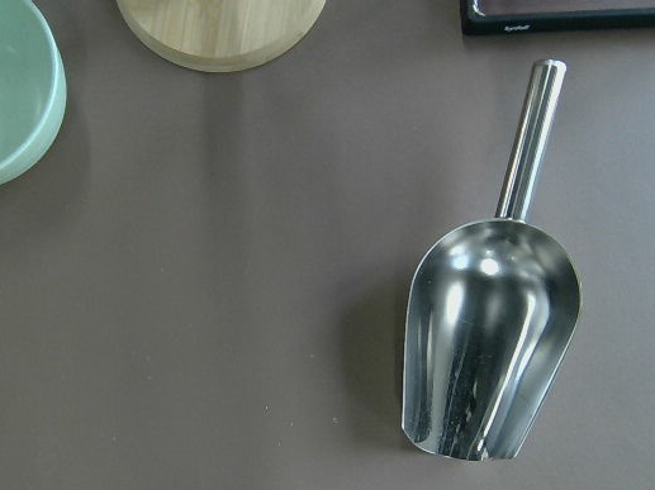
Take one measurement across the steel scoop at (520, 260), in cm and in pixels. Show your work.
True span ≈ 8.1 cm
Opposite edges: (430, 249), (574, 268)
Apparent span = sqrt((574 - 430)^2 + (268 - 249)^2) = 145 px
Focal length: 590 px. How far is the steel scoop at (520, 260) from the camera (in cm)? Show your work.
Depth = focal length * true span / apparent span = 590 * 8.1 / 145 = 33.0 cm
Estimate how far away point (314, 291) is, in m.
0.379
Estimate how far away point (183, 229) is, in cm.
38.5
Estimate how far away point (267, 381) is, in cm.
37.4
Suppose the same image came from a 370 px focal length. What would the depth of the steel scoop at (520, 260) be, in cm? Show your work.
Depth = focal length * true span / apparent span = 370 * 8.1 / 145 = 20.7 cm
